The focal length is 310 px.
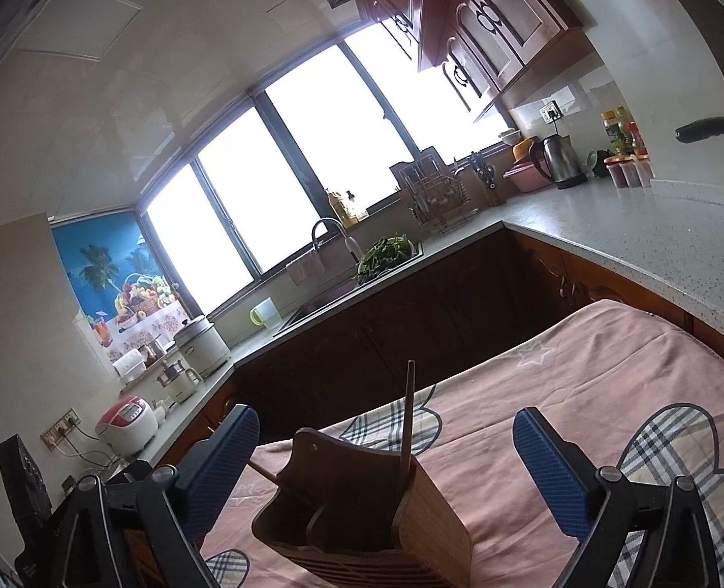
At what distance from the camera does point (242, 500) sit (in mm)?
450

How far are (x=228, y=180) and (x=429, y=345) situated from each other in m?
1.767

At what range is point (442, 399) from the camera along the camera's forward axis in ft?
1.464

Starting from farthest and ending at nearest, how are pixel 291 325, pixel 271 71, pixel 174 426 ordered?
pixel 271 71 > pixel 291 325 > pixel 174 426

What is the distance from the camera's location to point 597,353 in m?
0.321

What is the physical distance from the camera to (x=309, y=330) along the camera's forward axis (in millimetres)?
1356

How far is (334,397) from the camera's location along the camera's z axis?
145.2cm

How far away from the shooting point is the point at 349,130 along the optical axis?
179.5 centimetres

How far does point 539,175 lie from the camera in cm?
119.2

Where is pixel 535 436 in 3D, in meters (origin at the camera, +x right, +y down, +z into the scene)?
(0.056, 0.046, 0.083)

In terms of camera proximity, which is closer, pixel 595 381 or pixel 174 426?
pixel 595 381

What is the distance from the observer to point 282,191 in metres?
1.970

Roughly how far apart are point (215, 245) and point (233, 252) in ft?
0.575

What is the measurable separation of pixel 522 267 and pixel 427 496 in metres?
1.116

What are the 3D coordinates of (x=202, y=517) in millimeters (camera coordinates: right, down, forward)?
(-47, 61, 63)

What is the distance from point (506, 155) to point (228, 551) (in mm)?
1885

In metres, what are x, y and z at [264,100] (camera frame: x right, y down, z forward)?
(-0.680, -1.324, 1.769)

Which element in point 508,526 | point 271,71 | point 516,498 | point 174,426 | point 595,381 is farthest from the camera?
point 271,71

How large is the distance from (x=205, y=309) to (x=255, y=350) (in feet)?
3.718

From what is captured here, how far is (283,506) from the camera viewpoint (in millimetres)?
226

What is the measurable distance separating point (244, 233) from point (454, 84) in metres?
1.661

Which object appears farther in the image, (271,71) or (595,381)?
(271,71)

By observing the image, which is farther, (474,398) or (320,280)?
(320,280)
